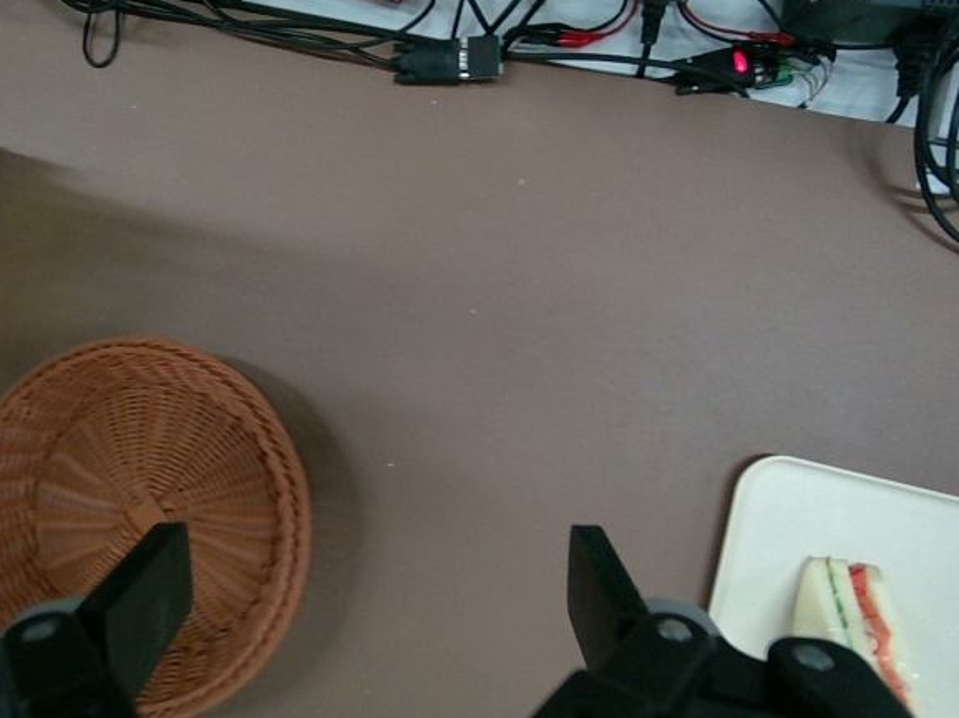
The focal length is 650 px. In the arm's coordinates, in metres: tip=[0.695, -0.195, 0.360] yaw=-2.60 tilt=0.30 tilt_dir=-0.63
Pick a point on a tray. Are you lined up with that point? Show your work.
Tray: pixel (792, 526)
Spot straight below the gripper: (469, 443)
Offset right in the picture ~ 0.242 m
Offset up in the picture ~ -0.064 m
Picture right, in the arm's axes = (cos(yaw), sin(yaw)) = (cos(-2.60), sin(-2.60)) = (-0.857, -0.516)
Picture up, in the arm's axes = (-sin(yaw), cos(yaw)) = (0.516, -0.857)
Move = offset right * picture right + offset up * picture up = 0.242 * (-0.857, -0.516) + (-0.064) * (0.516, -0.857) = (-0.240, -0.070) m
Target = tip + move = (0.695, -0.195) + (-0.240, -0.070) = (0.455, -0.265) m
Length of the move = sqrt((-0.240)**2 + (-0.070)**2) = 0.250 m
Lined up (within 0.02 m)? 0.250 >= 0.02, so no
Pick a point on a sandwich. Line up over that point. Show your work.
Sandwich: pixel (858, 629)
Spot straight below the gripper: (469, 443)
Offset right in the picture ~ 0.267 m
Offset up in the picture ~ -0.125 m
Picture right, in the arm's axes = (cos(yaw), sin(yaw)) = (cos(-2.60), sin(-2.60)) = (-0.857, -0.516)
Picture up, in the arm's axes = (-sin(yaw), cos(yaw)) = (0.516, -0.857)
Move = offset right * picture right + offset up * picture up = 0.267 * (-0.857, -0.516) + (-0.125) * (0.516, -0.857) = (-0.293, -0.031) m
Target = tip + move = (0.695, -0.195) + (-0.293, -0.031) = (0.402, -0.226) m
Length of the move = sqrt((-0.293)**2 + (-0.031)**2) = 0.295 m
Lined up already (within 0.02 m)? 0.295 >= 0.02, so no
